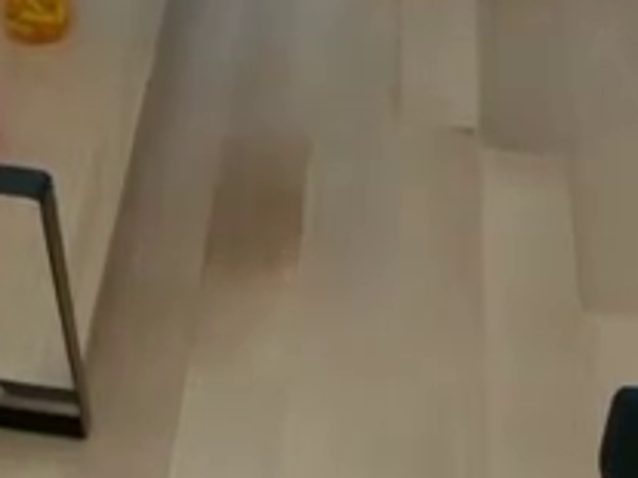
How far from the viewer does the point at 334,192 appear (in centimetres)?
54.0

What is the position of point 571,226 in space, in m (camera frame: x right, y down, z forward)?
(0.128, -0.006, 0.546)

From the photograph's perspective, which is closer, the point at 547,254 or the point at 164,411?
the point at 164,411

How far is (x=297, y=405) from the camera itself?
18.29 inches

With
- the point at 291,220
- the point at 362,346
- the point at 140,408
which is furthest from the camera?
the point at 291,220

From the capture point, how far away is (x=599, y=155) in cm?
57.7

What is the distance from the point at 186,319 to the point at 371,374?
0.092 metres

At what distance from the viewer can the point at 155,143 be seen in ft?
1.792

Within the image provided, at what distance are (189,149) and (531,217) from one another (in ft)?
0.607

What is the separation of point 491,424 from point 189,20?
301 mm

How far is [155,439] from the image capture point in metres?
0.446

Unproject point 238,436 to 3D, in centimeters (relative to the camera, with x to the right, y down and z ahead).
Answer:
(-3.8, 9.0, 45.2)

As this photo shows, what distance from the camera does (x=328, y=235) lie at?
52.3 centimetres

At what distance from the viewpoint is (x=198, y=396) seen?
18.15 inches

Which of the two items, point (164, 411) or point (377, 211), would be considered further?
point (377, 211)

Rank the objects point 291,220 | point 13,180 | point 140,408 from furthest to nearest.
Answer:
point 291,220 > point 140,408 > point 13,180

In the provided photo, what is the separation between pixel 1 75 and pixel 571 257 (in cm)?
30.8

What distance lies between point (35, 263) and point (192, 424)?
102 millimetres

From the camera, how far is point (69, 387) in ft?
1.331

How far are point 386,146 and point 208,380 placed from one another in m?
0.176

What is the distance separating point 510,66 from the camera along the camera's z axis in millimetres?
612

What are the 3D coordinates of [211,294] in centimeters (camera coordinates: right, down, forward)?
(-5.5, 2.8, 49.4)
